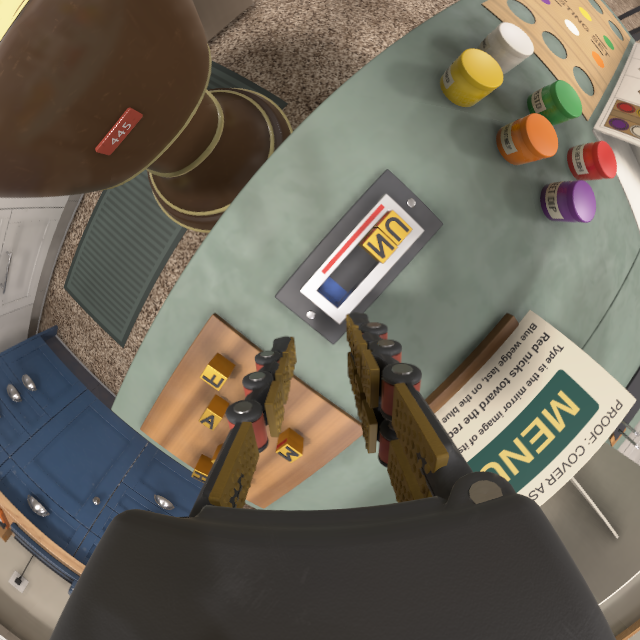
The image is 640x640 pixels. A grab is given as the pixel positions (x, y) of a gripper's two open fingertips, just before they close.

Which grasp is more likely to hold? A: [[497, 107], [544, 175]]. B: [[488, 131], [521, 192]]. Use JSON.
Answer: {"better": "A", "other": "slips"}

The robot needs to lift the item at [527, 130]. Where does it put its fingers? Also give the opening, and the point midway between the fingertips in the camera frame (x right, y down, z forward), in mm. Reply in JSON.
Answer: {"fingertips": [[507, 112], [536, 171]], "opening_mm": 64, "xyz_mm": [194, -171, 188]}

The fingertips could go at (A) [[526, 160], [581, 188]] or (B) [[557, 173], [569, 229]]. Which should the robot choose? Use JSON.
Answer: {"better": "B", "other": "blocked"}

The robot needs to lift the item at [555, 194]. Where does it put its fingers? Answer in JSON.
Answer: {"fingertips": [[559, 172], [567, 231]]}

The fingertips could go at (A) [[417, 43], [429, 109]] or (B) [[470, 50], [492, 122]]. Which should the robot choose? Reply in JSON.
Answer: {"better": "B", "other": "misses"}

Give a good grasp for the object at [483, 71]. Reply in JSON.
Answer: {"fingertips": [[441, 58], [492, 105]]}

